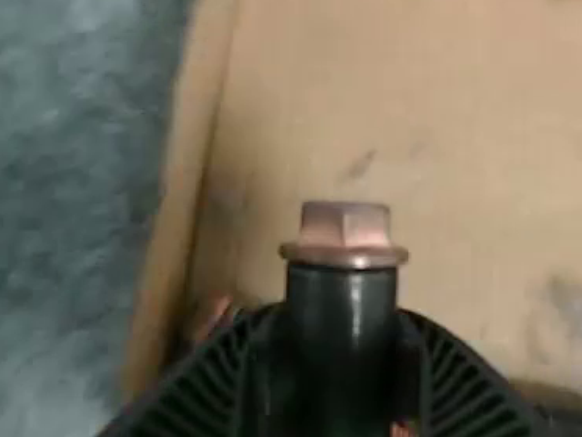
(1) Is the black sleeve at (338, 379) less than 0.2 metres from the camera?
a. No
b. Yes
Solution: b
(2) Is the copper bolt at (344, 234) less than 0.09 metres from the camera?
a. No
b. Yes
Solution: a
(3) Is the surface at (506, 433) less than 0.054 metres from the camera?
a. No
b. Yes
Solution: a
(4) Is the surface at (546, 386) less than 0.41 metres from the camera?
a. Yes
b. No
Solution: a
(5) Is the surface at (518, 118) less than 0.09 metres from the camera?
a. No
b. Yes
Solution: a
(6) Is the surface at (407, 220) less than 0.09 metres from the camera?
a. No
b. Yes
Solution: a
